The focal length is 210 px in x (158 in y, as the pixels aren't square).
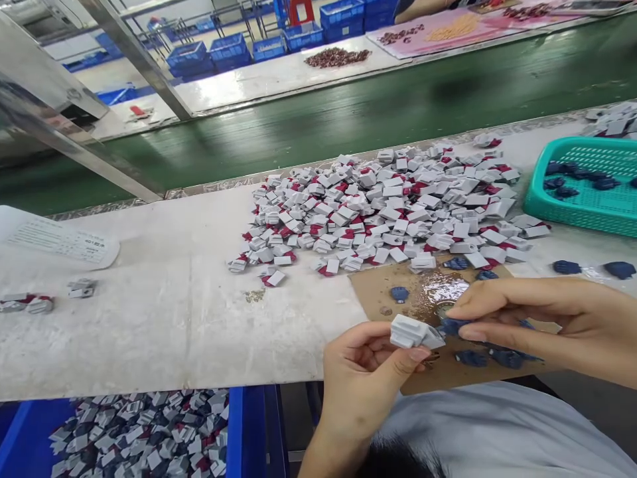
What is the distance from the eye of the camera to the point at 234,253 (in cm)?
32.5

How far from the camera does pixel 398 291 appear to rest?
0.819ft

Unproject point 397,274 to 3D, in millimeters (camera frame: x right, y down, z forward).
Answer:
(99, 59, 272)

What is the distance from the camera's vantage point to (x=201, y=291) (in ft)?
0.965

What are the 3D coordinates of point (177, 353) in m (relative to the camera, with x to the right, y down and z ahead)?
(-0.178, 0.193, 0.249)

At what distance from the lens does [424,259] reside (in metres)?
0.243

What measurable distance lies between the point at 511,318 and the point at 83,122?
1355 mm

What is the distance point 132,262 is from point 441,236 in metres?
0.475

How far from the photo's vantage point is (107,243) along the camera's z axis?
0.347m

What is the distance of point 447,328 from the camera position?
0.151 meters

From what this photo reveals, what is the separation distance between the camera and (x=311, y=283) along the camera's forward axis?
28.2 centimetres

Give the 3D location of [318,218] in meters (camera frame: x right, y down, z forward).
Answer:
(-0.001, -0.039, 0.303)

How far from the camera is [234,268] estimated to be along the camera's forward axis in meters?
0.288

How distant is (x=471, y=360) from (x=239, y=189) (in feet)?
1.517

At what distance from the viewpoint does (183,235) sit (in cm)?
36.0

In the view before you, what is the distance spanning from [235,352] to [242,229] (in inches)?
9.07

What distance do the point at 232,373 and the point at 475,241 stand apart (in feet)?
1.154

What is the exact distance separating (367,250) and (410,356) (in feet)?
0.486
